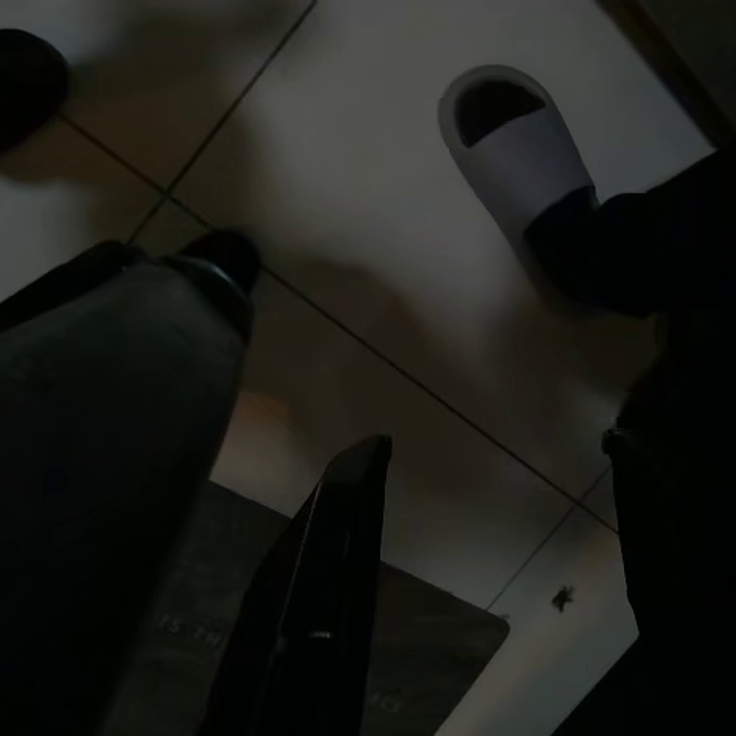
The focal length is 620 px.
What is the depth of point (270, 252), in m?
0.553
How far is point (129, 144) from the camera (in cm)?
50.6
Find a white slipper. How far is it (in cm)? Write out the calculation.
Position in the image: (517, 163)
Edge pixels: (474, 192), (568, 129)
Span in the image = √((568 - 474)² + (192 - 129)²) = 113 px
Actual span ≈ 9.9 cm
Distance from the camera = focal length × actual span / span in the image = 620 × 9.9 / 113 = 54.3 cm
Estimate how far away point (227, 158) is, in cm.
52.5
